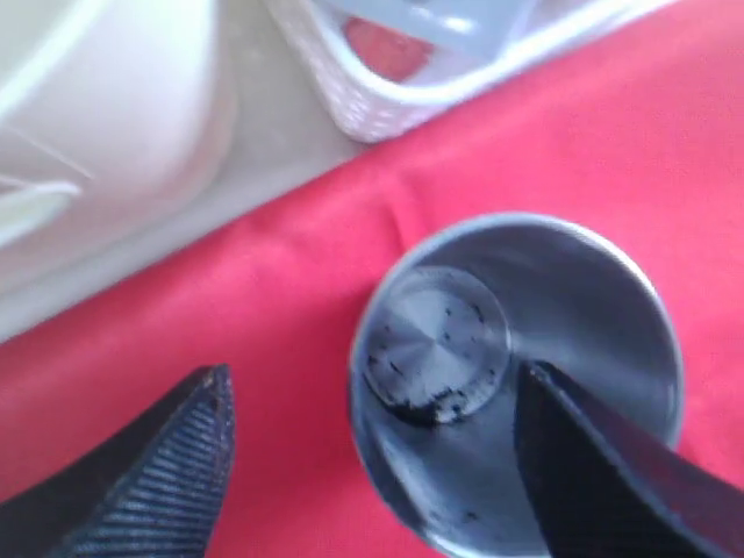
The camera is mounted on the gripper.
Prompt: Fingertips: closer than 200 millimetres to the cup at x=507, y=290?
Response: yes

